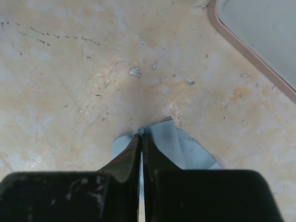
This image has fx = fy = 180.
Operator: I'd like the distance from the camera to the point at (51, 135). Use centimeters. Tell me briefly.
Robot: Estimated at 14.8 cm.
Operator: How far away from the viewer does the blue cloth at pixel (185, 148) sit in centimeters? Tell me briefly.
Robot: 15.4 cm.
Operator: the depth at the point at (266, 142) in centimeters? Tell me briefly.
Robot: About 15.8 cm from the camera.
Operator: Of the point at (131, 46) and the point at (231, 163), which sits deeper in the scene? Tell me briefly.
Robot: Farther: the point at (231, 163)
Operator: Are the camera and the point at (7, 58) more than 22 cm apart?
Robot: no
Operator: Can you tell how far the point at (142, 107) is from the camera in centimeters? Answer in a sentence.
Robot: Its depth is about 14.5 cm.
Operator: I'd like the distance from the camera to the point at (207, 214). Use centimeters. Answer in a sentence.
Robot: I'd say 2.9 cm.
